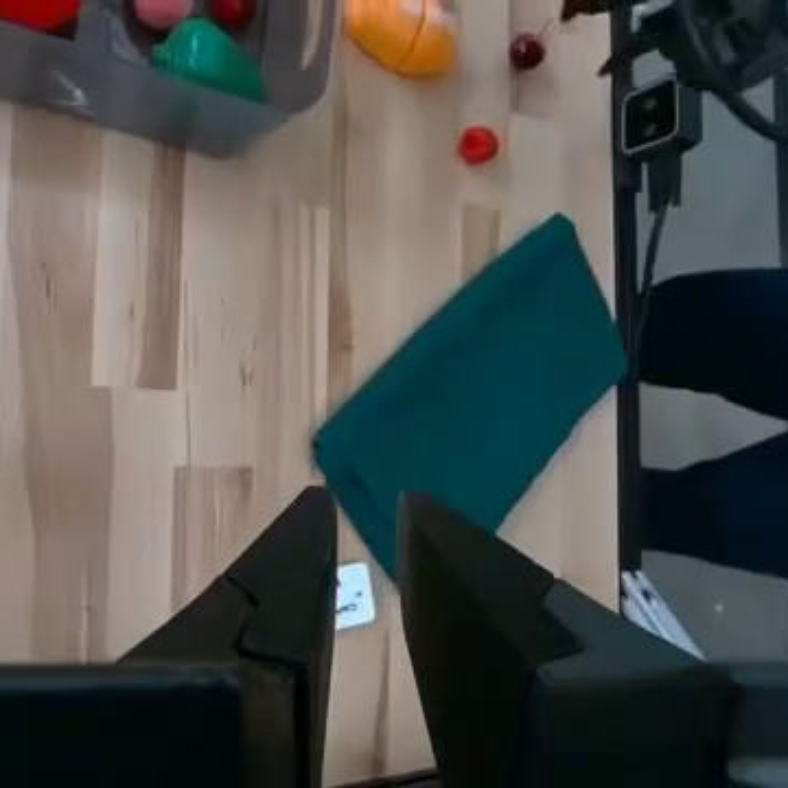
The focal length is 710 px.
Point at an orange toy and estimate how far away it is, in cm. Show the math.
Location: (412, 47)
Endpoints: (353, 38), (454, 38)
Apparent size = 454 - 353 = 101 px
Actual size: about 6.1 cm
Depth = focal length * actual size / apparent size = 710 * 6.1 / 101 = 42.9 cm
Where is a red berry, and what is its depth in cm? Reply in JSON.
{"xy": [476, 141], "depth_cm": 44.9}
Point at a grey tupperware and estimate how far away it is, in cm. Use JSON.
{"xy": [82, 75], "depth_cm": 31.8}
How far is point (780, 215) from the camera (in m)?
2.004
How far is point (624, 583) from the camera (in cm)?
49.3
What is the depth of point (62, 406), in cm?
35.4
